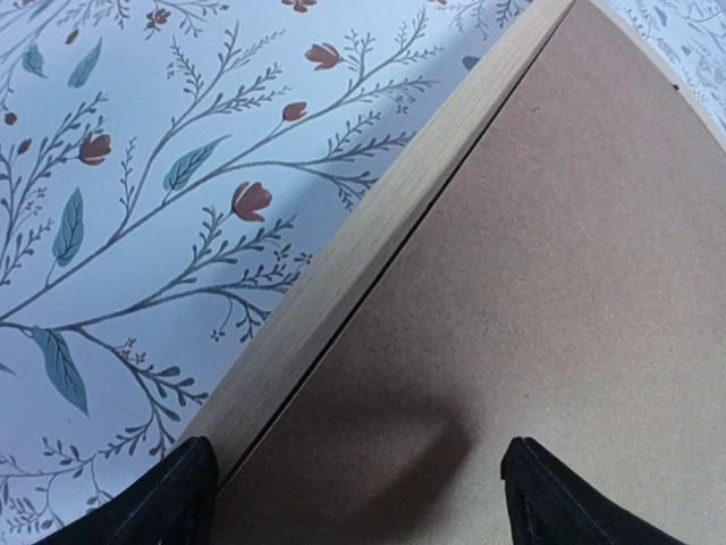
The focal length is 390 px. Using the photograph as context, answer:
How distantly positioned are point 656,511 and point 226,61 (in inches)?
11.67

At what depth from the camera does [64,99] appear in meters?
0.130

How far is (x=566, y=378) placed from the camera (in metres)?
0.130

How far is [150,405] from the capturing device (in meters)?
0.118

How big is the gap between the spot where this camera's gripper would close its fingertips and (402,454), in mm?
25

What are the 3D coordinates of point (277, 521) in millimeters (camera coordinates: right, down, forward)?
(-26, 80, 102)

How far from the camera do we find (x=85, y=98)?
0.431ft

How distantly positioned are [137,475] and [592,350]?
182 mm

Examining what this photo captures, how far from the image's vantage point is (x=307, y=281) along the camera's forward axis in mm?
115

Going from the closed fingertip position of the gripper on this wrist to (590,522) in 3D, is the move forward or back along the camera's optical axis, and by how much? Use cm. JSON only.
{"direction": "back", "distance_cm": 4.2}

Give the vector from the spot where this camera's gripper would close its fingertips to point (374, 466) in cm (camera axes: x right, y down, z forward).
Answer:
(0.4, 1.1, 1.8)

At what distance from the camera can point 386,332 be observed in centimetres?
12.1

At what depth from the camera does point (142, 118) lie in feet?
0.441

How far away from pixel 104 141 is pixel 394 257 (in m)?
0.126

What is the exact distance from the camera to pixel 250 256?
133 millimetres

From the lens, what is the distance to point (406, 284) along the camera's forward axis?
0.126 m

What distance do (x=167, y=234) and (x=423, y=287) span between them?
0.093m

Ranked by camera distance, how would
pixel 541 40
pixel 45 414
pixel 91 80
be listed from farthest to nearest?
pixel 541 40 → pixel 91 80 → pixel 45 414

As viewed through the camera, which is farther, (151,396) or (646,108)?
(646,108)

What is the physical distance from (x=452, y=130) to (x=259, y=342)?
101 mm

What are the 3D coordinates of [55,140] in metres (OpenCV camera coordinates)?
(-0.133, -0.055, 0.126)

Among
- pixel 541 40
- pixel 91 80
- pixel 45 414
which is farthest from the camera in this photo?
pixel 541 40

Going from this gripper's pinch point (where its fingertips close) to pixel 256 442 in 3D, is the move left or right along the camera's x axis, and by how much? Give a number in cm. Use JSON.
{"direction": "left", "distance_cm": 3.1}

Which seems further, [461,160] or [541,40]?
[541,40]

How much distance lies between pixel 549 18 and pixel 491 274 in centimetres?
16.0

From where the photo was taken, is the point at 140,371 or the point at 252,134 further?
the point at 252,134

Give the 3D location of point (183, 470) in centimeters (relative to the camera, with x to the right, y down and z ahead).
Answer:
(-4.1, 4.7, 7.5)
